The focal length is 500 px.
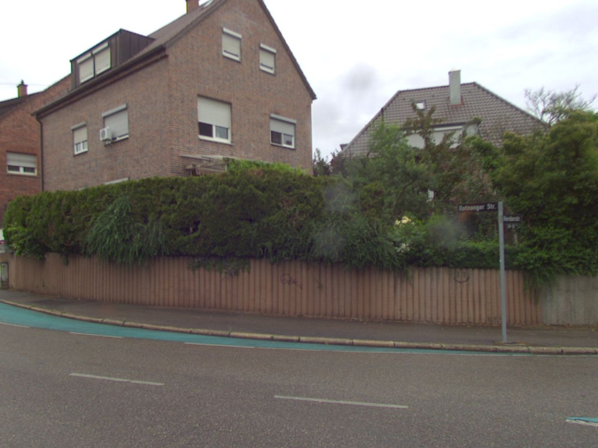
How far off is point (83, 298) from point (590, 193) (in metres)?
15.8

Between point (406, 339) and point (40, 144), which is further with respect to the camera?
point (40, 144)

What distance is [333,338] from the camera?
426 inches

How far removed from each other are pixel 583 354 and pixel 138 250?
1157cm

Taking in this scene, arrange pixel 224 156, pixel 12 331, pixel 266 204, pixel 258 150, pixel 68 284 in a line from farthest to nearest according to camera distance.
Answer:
1. pixel 258 150
2. pixel 224 156
3. pixel 68 284
4. pixel 266 204
5. pixel 12 331

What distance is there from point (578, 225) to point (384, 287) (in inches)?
224

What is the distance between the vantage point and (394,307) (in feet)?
47.6

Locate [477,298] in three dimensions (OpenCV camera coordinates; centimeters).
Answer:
(501, 207, 1484)

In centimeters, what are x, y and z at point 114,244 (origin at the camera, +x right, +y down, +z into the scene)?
(-586, 63, 1531)

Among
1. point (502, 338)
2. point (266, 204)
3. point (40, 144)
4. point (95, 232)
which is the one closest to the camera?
point (502, 338)

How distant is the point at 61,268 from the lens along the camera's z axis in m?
17.6

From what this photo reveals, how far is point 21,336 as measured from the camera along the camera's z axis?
10.0 meters

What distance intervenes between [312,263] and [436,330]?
3.73 m

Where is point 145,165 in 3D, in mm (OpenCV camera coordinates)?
(-5883, -2197, 18692)

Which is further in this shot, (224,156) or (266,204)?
(224,156)

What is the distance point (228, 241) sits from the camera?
1457 cm

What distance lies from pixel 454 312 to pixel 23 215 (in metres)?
15.7

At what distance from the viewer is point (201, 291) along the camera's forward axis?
49.2 ft

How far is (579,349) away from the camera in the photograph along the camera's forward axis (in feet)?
34.6

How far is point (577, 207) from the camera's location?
14966 millimetres

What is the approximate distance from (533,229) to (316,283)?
6.23m

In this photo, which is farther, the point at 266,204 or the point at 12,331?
the point at 266,204

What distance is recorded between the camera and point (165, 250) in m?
14.9
